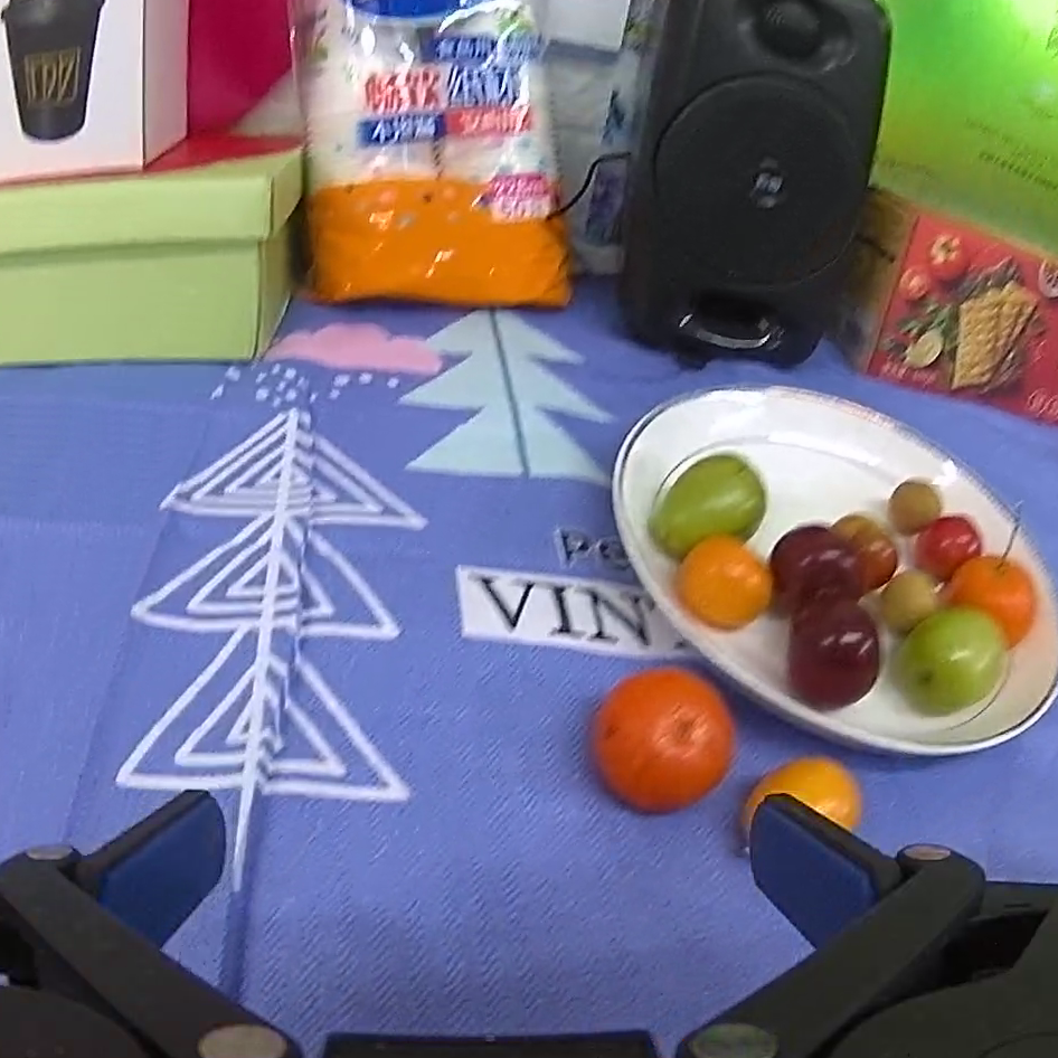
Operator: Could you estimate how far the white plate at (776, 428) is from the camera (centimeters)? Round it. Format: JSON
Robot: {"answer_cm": 37}
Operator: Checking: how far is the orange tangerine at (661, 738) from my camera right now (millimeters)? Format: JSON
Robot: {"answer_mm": 221}
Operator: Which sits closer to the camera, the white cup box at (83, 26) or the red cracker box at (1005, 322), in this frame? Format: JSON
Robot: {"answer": "white cup box"}
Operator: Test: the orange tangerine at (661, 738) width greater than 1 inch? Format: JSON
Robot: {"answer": true}
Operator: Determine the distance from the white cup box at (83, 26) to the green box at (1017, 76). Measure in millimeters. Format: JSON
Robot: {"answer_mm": 522}
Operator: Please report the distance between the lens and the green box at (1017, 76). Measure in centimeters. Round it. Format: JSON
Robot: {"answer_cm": 36}
